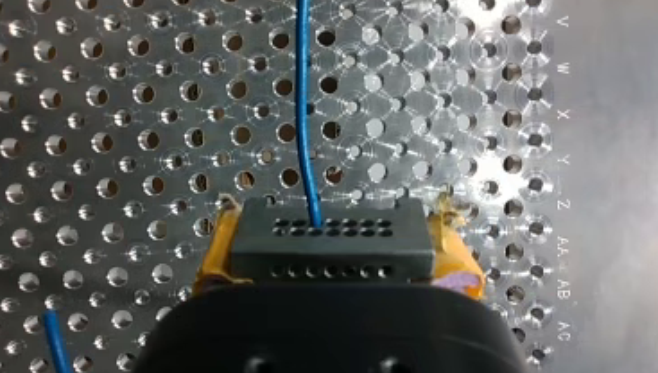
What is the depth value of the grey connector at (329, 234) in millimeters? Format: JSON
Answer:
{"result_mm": 114}
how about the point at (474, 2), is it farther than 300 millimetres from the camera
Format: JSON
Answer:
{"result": false}
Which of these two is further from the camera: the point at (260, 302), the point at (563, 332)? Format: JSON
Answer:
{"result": "point at (563, 332)"}
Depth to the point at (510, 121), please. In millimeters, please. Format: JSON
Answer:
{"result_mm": 241}
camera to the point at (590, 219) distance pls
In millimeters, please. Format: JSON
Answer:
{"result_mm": 246}
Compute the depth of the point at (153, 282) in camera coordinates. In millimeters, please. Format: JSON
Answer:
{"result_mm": 244}
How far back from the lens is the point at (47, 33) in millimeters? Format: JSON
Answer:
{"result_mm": 232}
